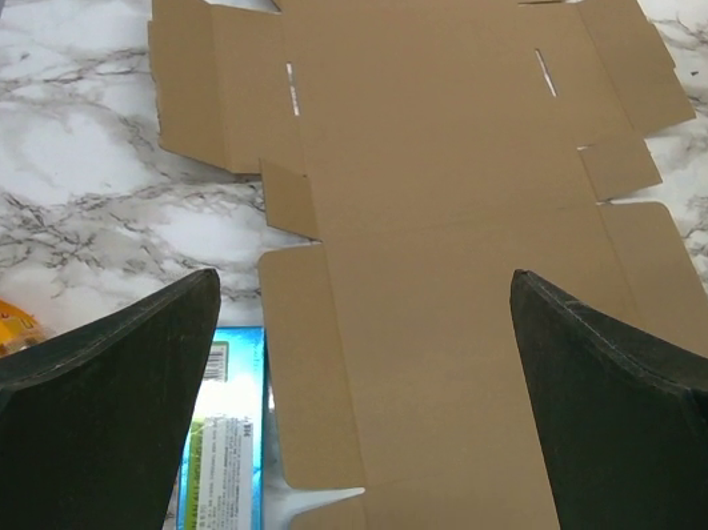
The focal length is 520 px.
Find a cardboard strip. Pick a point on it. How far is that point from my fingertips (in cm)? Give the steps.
Where the fingertips would meet: at (362, 282), depth ≈ 14.9 cm
Cardboard strip: at (320, 449), depth ≈ 34.8 cm
Forward = object depth − fingertip depth = 34.8 − 14.9 = 19.9 cm
Right of the fingertips ≈ -3.7 cm
Down from the fingertips ≈ 13.7 cm
Total distance = √(forward² + right² + down²) = √(19.9² + (-3.7)² + 13.7²) = 24.4 cm
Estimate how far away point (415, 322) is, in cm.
40.3
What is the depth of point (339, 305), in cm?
39.9
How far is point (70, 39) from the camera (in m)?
0.459
